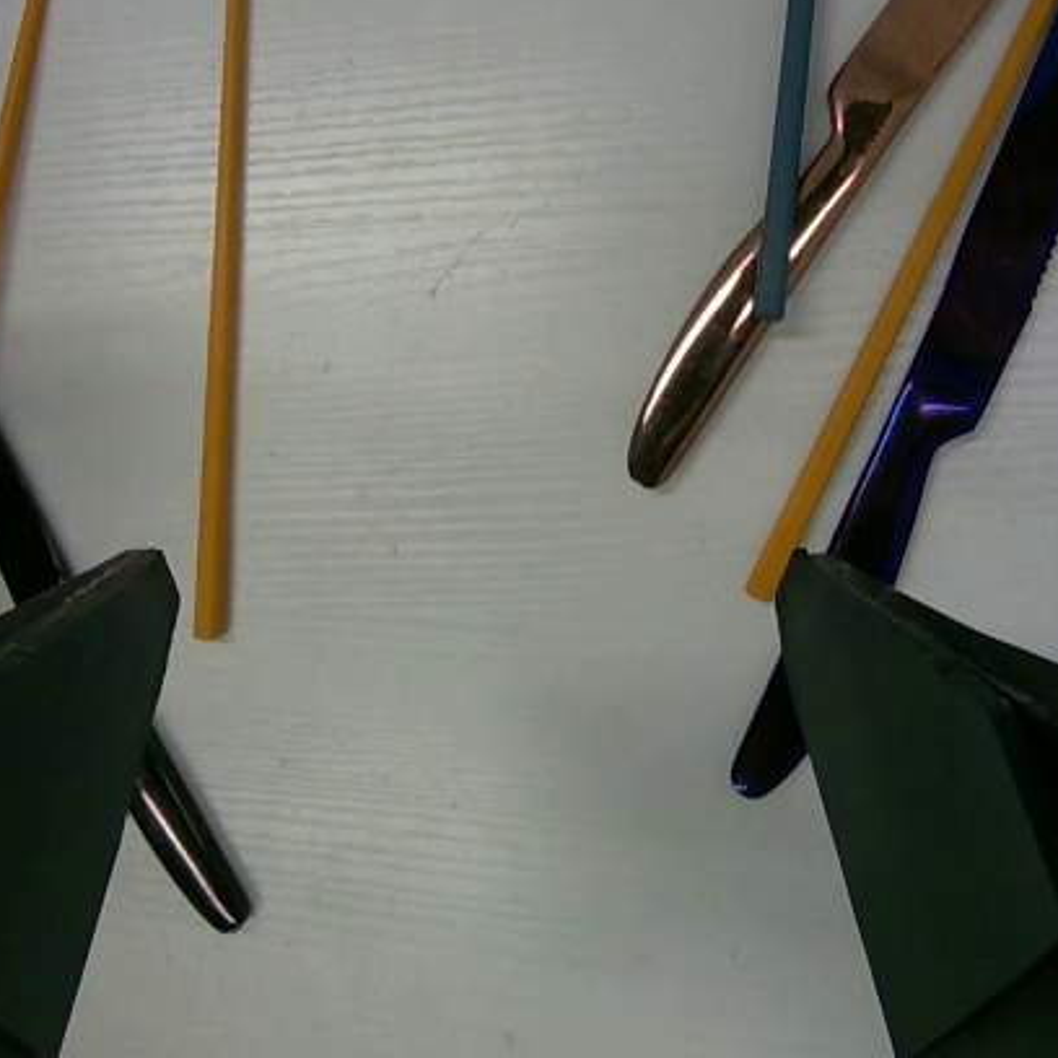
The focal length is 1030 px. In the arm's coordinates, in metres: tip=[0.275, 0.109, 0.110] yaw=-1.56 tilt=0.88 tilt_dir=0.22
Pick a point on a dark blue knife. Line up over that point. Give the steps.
Dark blue knife: pixel (971, 309)
Going straight down, the gripper lands at: (585, 514)
Offset right in the image ≈ 0.090 m
Offset up in the image ≈ 0.047 m
Image right, in the arm's axes = (cos(yaw), sin(yaw)) = (cos(-1.56), sin(-1.56)) = (0.011, -1.000)
Image up, in the arm's axes = (-sin(yaw), cos(yaw)) = (1.000, 0.011)
Move = offset right * image right + offset up * image up = 0.090 * (0.011, -1.000) + 0.047 * (1.000, 0.011) = (0.048, -0.089) m
Target = tip + move = (0.275, 0.109) + (0.048, -0.089) = (0.323, 0.020) m
Length of the move = sqrt(0.048^2 + (-0.089)^2) = 0.101 m
Lined up before moving (within 0.02 m)? 0.101 >= 0.02, so no
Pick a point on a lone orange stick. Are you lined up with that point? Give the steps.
Lone orange stick: pixel (224, 281)
Going straight down, the gripper lands at: (585, 514)
Offset right in the image ≈ -0.097 m
Offset up in the image ≈ 0.063 m
Image right, in the arm's axes = (cos(yaw), sin(yaw)) = (cos(-1.56), sin(-1.56)) = (0.011, -1.000)
Image up, in the arm's axes = (-sin(yaw), cos(yaw)) = (1.000, 0.011)
Move = offset right * image right + offset up * image up = -0.097 * (0.011, -1.000) + 0.063 * (1.000, 0.011) = (0.062, 0.098) m
Target = tip + move = (0.275, 0.109) + (0.062, 0.098) = (0.337, 0.207) m
Length of the move = sqrt(0.062^2 + 0.098^2) = 0.116 m
Lined up (within 0.02 m)? 0.116 >= 0.02, so no
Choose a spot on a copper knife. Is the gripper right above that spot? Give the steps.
Copper knife: pixel (867, 73)
Going straight down, the gripper lands at: (585, 514)
Offset right in the image ≈ 0.067 m
Offset up in the image ≈ 0.102 m
Image right, in the arm's axes = (cos(yaw), sin(yaw)) = (cos(-1.56), sin(-1.56)) = (0.011, -1.000)
Image up, in the arm's axes = (-sin(yaw), cos(yaw)) = (1.000, 0.011)
Move = offset right * image right + offset up * image up = 0.067 * (0.011, -1.000) + 0.102 * (1.000, 0.011) = (0.103, -0.066) m
Target = tip + move = (0.275, 0.109) + (0.103, -0.066) = (0.378, 0.043) m
Length of the move = sqrt(0.103^2 + (-0.066)^2) = 0.122 m
Lined up (within 0.02 m)? 0.122 >= 0.02, so no
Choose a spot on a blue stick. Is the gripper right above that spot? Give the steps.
Blue stick: pixel (794, 47)
Going straight down, the gripper lands at: (585, 514)
Offset right in the image ≈ 0.051 m
Offset up in the image ≈ 0.108 m
Image right, in the arm's axes = (cos(yaw), sin(yaw)) = (cos(-1.56), sin(-1.56)) = (0.011, -1.000)
Image up, in the arm's axes = (-sin(yaw), cos(yaw)) = (1.000, 0.011)
Move = offset right * image right + offset up * image up = 0.051 * (0.011, -1.000) + 0.108 * (1.000, 0.011) = (0.109, -0.050) m
Target = tip + move = (0.275, 0.109) + (0.109, -0.050) = (0.384, 0.059) m
Length of the move = sqrt(0.109^2 + (-0.050)^2) = 0.120 m
Lined up (within 0.02 m)? 0.120 >= 0.02, so no
